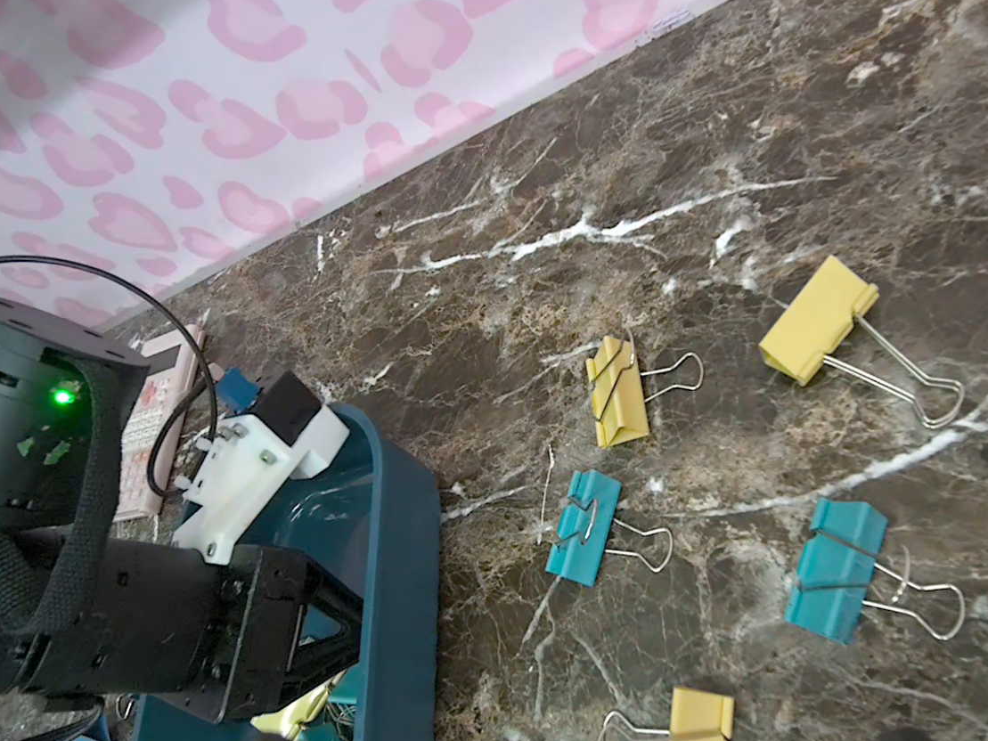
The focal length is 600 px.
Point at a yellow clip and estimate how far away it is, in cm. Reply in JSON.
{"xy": [840, 297], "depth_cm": 27.2}
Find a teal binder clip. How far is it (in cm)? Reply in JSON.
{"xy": [840, 556], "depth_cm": 23.5}
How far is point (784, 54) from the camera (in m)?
0.349
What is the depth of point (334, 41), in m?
0.441
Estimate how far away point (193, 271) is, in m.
0.643
